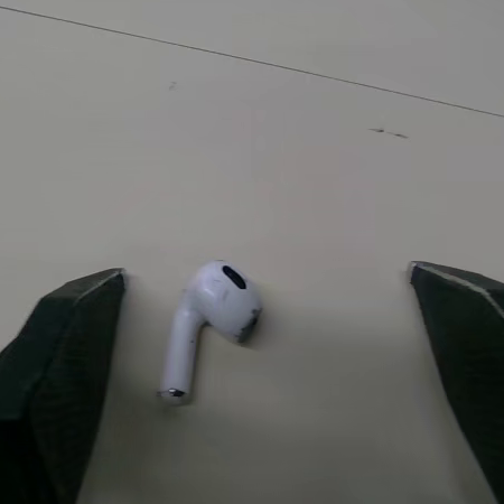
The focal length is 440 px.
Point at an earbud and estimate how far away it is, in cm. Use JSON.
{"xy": [221, 297], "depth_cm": 9.6}
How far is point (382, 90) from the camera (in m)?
0.164
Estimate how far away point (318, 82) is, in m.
0.164
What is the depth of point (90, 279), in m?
0.088
